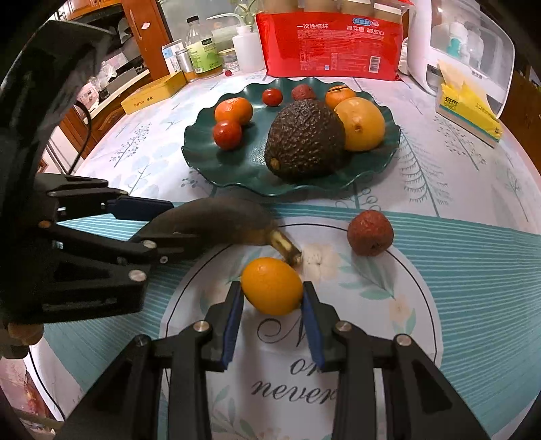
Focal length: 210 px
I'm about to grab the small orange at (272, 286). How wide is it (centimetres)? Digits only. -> 3.7
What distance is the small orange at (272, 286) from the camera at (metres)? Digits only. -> 0.105
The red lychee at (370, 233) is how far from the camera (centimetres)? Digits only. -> 11.6
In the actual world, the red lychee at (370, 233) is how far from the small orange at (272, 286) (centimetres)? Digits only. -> 6.7
